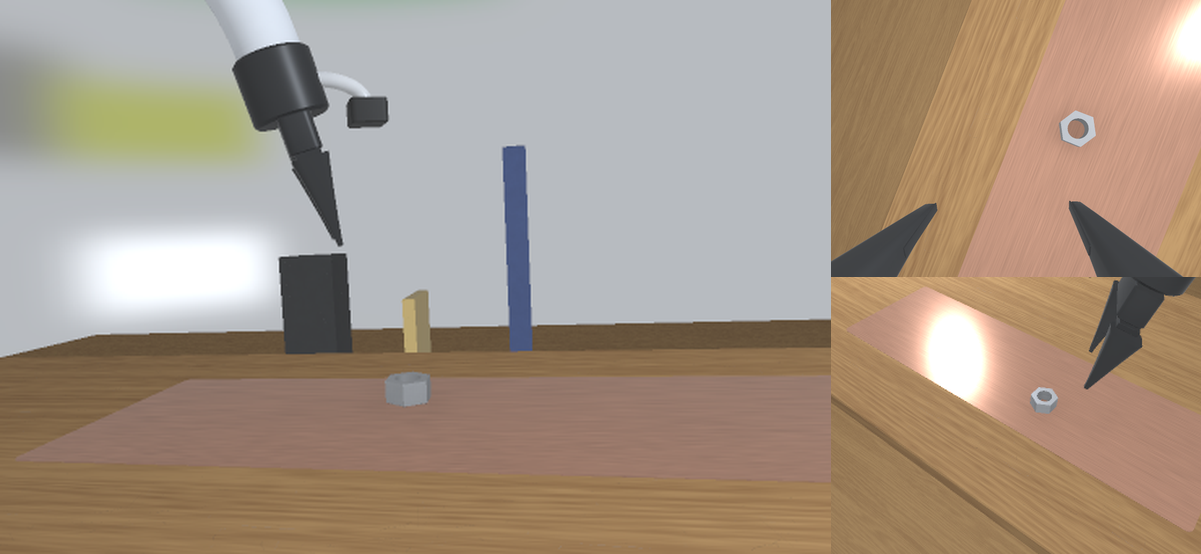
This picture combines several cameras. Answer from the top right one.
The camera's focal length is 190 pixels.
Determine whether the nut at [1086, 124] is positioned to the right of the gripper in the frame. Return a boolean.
True
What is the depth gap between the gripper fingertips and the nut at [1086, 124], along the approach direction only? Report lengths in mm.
136
